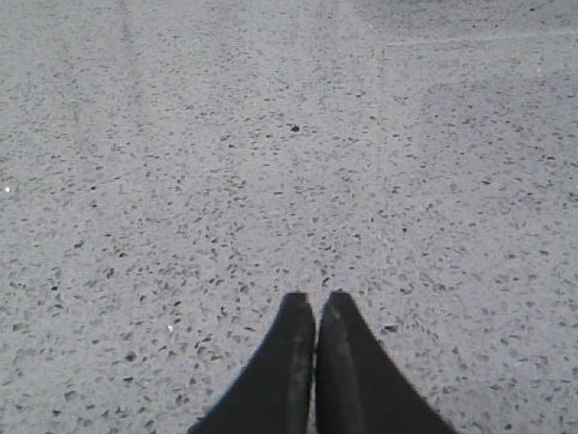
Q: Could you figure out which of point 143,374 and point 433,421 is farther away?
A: point 143,374
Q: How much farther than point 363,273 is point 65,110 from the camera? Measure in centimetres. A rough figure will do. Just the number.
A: 9
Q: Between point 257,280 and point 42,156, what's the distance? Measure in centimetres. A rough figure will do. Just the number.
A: 12
